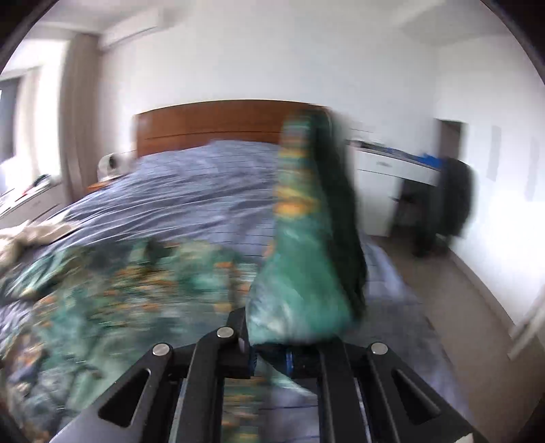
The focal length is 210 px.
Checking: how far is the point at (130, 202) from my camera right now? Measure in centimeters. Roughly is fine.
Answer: 82 centimeters
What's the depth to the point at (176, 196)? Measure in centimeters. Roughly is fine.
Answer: 92 centimeters
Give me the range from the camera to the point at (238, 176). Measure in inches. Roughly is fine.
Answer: 49 inches
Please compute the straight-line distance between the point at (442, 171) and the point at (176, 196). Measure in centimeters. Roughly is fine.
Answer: 177 centimeters
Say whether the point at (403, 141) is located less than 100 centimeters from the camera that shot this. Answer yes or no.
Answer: no
